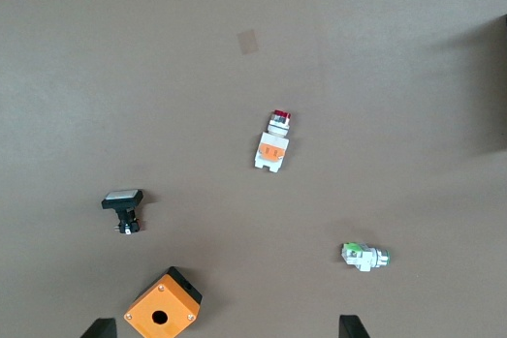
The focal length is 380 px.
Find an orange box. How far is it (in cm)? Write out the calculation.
Location: (166, 309)
Edge pixels: (140, 333), (191, 285)
Span in pixels = sqrt((191 - 140)^2 + (333 - 285)^2) = 70 px
Real span: about 9.4 cm
Depth = focal length * real span / span in pixels = 380 * 9.4 / 70 = 51.0 cm
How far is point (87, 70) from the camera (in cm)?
51.9
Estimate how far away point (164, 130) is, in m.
0.533
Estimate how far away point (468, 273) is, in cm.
56.6
